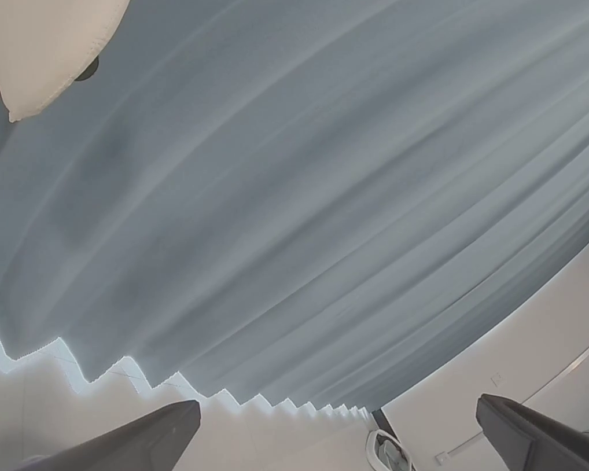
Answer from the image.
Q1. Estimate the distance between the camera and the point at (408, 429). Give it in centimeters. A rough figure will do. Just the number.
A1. 195

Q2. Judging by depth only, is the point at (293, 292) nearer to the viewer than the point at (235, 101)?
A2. No

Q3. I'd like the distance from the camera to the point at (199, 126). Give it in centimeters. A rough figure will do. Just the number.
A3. 39

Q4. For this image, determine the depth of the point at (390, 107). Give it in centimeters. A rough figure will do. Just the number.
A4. 51

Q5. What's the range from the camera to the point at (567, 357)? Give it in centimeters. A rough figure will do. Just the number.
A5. 157

